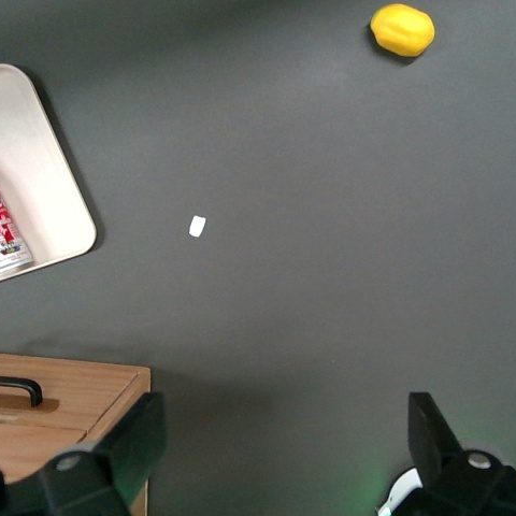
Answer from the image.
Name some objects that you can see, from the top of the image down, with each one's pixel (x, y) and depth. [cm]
1. yellow lemon: [400, 29]; 51.9 cm
2. small white rectangle: [197, 225]; 60.3 cm

